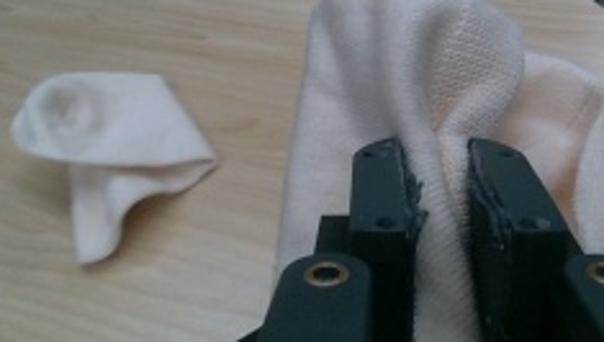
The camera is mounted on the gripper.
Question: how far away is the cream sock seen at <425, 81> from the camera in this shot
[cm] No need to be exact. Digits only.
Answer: 11

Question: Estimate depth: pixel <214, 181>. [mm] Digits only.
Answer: 288

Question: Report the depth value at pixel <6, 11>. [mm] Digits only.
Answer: 451

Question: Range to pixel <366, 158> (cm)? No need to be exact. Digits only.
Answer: 9

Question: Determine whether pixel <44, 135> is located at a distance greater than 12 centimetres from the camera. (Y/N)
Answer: Y

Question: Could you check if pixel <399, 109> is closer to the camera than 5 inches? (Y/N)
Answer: Y

